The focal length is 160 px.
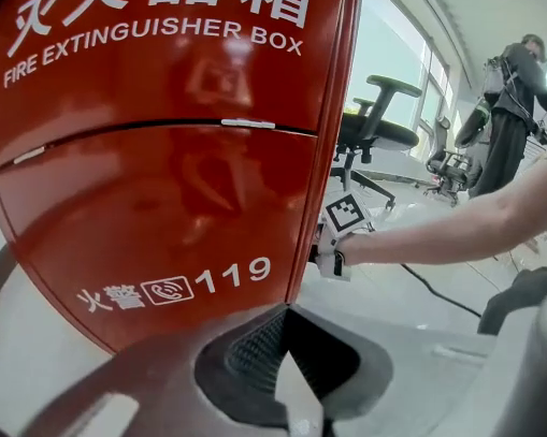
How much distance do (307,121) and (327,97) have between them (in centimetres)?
2.8

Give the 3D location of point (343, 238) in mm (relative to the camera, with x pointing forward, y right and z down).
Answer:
(268, 122, 36)

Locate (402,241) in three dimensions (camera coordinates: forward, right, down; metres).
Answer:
(0.217, 0.209, 0.036)

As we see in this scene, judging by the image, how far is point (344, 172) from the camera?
0.916 meters

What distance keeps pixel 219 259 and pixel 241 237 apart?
0.029 m

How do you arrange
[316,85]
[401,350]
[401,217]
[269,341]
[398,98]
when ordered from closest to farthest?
[269,341] < [316,85] < [401,350] < [401,217] < [398,98]

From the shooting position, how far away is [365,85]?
52.30 inches

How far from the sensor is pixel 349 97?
4.435ft

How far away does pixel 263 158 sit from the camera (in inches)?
4.68

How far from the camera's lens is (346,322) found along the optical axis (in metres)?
0.305

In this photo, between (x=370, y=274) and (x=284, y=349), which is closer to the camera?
(x=284, y=349)

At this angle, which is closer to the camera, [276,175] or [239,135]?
[239,135]

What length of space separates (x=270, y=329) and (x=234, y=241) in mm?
81

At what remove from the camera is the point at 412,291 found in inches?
14.39

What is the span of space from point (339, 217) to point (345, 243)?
0.165 feet

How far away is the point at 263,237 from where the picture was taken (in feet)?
0.506

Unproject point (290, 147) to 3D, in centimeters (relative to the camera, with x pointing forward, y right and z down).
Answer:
(12.2, 1.3, -5.6)

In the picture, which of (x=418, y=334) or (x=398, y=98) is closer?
(x=418, y=334)

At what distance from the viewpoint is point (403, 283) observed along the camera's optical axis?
1.280 feet

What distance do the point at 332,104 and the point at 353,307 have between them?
0.411 meters

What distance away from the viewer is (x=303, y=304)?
0.343 metres

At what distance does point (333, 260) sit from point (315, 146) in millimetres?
219

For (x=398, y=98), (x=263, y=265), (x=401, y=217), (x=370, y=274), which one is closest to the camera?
(x=263, y=265)
